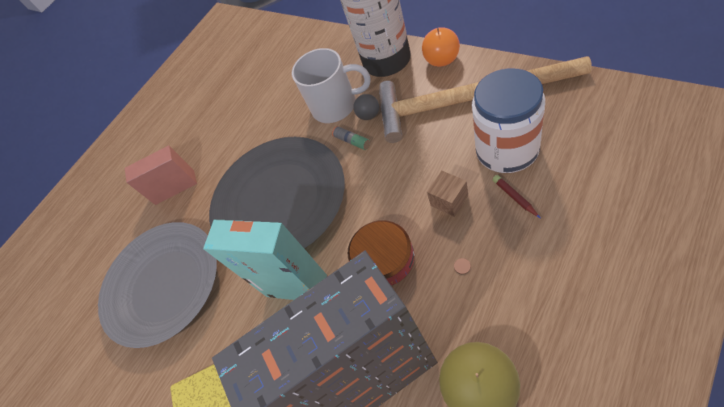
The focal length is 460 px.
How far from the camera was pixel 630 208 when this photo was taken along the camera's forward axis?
57.0 cm

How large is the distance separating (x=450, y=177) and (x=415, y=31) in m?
1.528

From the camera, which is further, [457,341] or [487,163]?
[487,163]

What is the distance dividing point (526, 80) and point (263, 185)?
419mm

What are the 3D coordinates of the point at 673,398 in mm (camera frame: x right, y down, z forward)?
(315, 197, 463)

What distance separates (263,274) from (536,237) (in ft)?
1.127

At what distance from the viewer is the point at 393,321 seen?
36.7cm

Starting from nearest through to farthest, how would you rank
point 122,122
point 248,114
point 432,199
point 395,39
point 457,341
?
point 457,341 < point 432,199 < point 395,39 < point 248,114 < point 122,122

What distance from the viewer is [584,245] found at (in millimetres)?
562

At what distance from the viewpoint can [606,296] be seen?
527 millimetres

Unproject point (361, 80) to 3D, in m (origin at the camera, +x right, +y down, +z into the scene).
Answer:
(-0.001, -0.217, 0.806)

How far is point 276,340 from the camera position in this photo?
1.215 feet

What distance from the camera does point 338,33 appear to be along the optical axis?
34.87 inches

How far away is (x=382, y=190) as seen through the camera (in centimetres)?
67.8

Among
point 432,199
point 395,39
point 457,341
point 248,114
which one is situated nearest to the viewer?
point 457,341

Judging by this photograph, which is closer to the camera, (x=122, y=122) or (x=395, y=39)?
(x=395, y=39)

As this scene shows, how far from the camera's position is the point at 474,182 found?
2.117ft

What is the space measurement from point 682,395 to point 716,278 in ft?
0.453

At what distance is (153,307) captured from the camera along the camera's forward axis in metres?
0.675

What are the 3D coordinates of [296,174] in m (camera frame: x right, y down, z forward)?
(-0.105, -0.047, 0.732)

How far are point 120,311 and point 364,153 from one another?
1.427 feet

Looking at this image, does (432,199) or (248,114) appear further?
(248,114)

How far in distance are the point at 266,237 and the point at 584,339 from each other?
370mm
